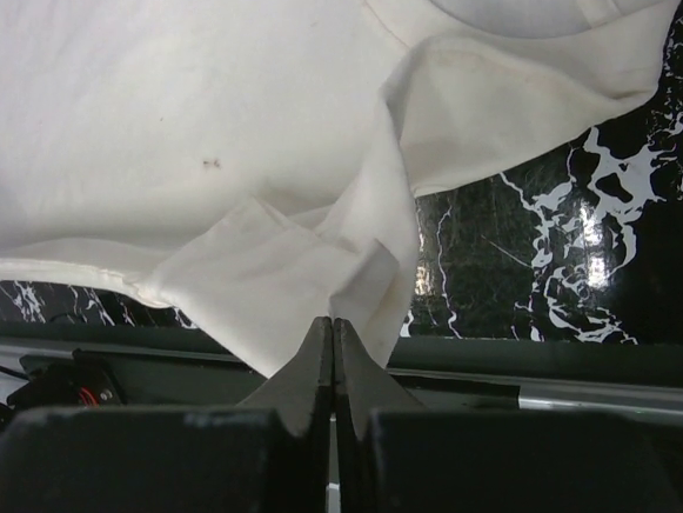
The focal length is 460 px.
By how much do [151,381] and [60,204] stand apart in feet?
0.677

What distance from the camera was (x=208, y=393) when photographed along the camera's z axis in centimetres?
45.2

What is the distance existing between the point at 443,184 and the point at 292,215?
0.344 ft

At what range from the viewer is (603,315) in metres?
0.249

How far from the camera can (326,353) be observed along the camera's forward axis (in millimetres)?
110

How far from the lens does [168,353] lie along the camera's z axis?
461 millimetres

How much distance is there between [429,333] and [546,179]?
12.4 cm

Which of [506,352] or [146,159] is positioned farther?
[146,159]

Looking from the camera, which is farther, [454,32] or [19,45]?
[19,45]

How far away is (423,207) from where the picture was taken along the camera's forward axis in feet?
0.885

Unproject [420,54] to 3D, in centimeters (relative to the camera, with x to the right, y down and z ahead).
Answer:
(3.9, -9.9, 22.9)

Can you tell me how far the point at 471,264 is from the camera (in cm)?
27.1

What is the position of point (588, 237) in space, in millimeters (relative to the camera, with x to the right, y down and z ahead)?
(127, -10, 236)

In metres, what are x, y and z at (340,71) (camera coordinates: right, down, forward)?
(-0.001, -0.102, 0.255)

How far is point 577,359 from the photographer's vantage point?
0.267 metres

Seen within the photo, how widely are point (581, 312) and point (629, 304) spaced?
24mm

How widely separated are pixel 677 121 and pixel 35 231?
518 mm

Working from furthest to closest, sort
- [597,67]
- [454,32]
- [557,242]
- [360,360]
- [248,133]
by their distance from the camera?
[248,133] → [557,242] → [454,32] → [597,67] → [360,360]

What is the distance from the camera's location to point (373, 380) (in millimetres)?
92

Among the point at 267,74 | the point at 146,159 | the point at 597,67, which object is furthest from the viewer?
the point at 146,159

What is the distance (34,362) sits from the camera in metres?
0.603

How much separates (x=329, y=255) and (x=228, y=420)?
22.4 centimetres

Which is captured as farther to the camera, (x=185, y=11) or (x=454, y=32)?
(x=185, y=11)
